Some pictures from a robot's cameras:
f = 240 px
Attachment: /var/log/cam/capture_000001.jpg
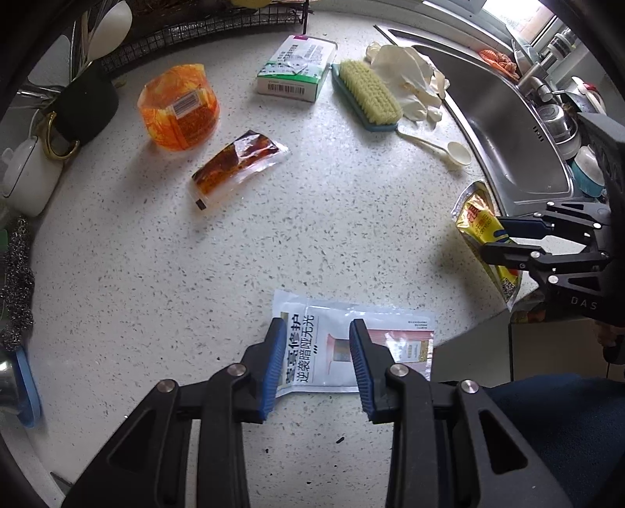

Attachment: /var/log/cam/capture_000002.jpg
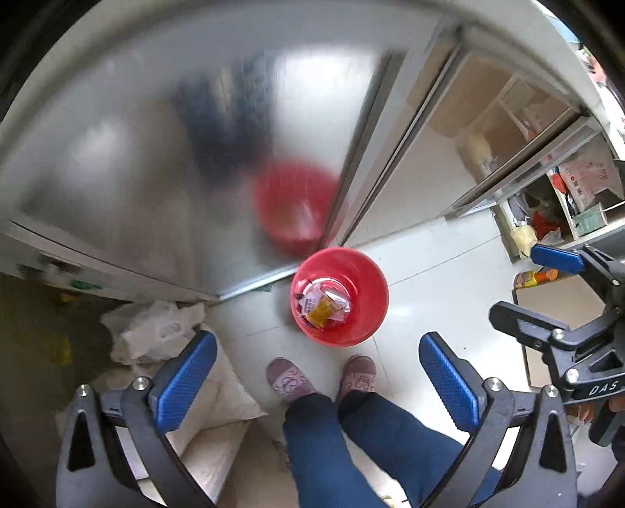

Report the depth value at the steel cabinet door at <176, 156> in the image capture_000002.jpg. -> 4.5 inches
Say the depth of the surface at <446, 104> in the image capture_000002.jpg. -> 6.1 inches
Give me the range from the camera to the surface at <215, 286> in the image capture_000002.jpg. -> 18.4 inches
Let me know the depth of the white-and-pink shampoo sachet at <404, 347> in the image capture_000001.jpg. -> 5.7 inches
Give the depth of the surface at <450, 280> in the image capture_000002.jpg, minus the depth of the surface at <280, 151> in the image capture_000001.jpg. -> 21.5 inches
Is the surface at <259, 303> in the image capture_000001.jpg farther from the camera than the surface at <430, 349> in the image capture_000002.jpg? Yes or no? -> Yes
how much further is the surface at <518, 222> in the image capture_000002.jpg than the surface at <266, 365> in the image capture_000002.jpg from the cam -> 4.0 inches
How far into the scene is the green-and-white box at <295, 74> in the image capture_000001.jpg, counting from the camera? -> 6.1 inches
